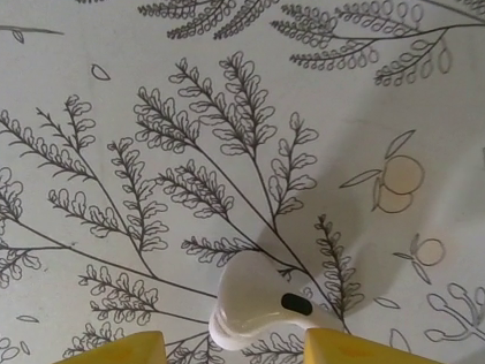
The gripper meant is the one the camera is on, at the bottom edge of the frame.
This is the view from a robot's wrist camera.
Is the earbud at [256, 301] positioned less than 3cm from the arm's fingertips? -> yes
